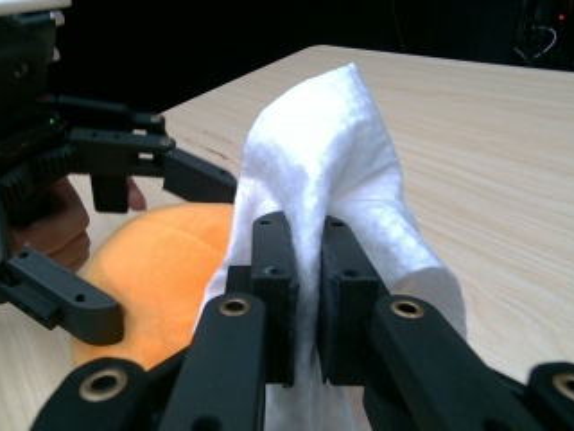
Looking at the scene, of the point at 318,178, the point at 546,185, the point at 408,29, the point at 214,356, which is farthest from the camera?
the point at 408,29

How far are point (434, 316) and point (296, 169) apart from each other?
0.043m

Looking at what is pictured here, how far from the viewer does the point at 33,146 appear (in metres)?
0.170

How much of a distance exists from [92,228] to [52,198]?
15.7cm

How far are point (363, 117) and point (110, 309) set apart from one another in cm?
9.5

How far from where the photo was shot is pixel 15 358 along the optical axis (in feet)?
0.784

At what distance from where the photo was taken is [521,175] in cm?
31.7

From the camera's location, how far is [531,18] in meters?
1.554

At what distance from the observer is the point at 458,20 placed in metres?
1.471

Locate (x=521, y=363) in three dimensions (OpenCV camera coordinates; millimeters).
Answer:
(114, 72, 199)

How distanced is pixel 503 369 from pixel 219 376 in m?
0.194

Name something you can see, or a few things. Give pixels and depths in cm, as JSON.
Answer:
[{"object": "white tissue", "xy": [336, 169], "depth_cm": 9.4}]

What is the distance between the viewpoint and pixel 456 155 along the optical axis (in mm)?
351

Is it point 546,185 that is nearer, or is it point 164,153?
point 164,153

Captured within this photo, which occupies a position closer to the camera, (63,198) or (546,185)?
(63,198)

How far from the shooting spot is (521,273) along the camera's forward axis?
0.241 meters

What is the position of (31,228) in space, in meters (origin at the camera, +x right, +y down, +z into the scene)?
(-0.127, 0.007, 0.183)

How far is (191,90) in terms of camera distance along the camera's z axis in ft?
2.612
